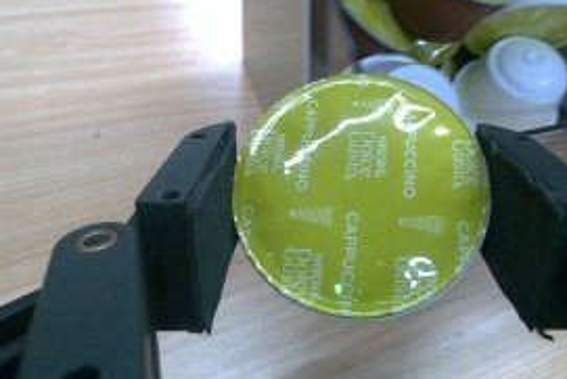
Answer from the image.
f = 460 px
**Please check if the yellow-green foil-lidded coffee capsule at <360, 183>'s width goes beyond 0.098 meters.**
no

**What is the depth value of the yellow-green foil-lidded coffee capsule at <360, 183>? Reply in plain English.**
The distance from the camera to the yellow-green foil-lidded coffee capsule at <360, 183> is 0.086 meters.

